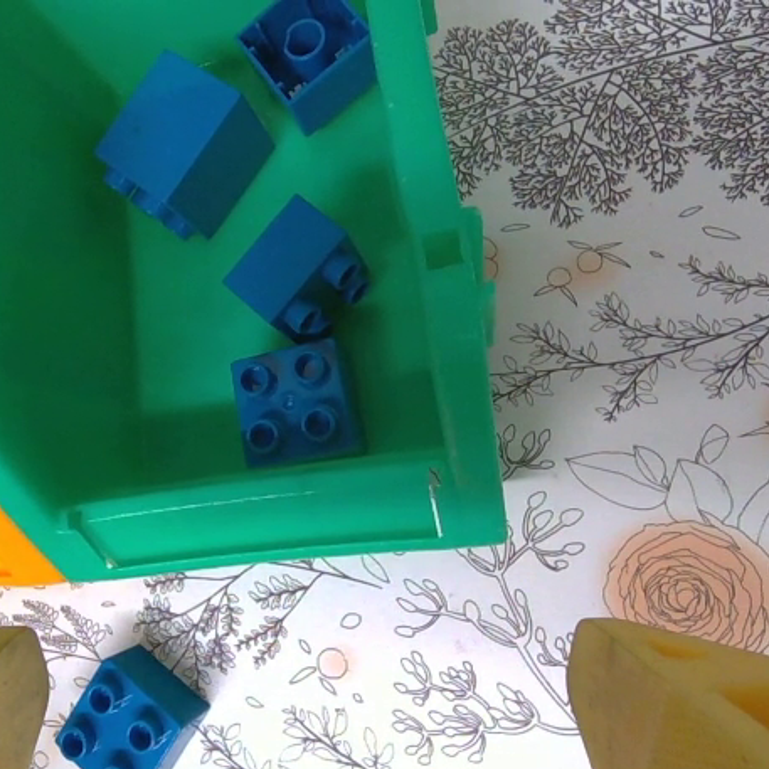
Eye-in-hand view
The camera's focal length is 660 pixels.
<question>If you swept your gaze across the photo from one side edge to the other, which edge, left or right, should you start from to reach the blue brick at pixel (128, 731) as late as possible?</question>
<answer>Right.</answer>
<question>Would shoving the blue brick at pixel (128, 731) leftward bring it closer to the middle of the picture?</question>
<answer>No.</answer>
